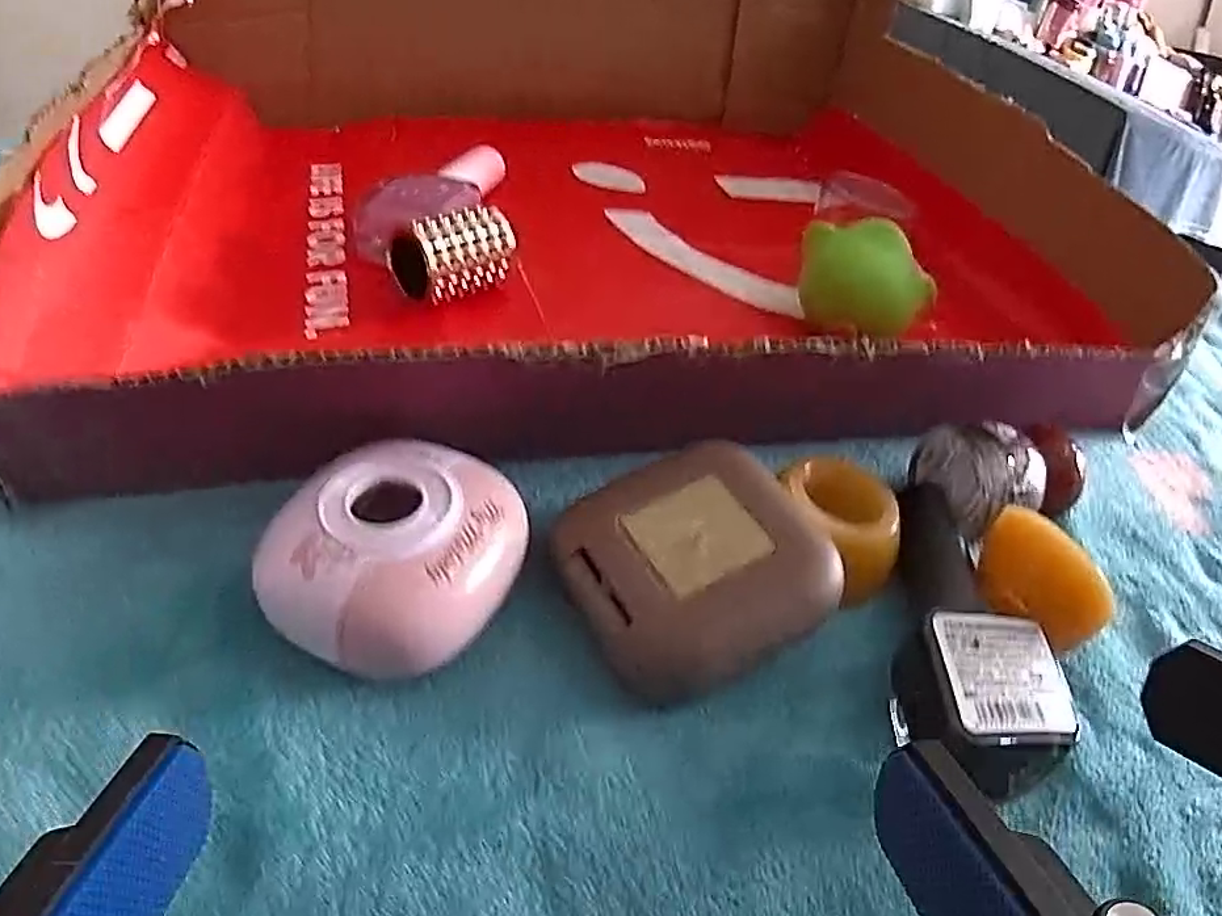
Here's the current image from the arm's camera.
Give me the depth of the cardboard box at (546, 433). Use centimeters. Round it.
18 cm, roughly.

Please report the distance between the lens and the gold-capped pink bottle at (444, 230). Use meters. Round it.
Around 0.22 m.

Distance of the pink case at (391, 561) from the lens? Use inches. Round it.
It's about 5 in away.

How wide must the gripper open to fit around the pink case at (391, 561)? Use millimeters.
It measures about 44 mm.

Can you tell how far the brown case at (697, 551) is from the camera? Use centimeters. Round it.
Approximately 15 cm.

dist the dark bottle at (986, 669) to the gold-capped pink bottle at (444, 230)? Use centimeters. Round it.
18 cm or so.

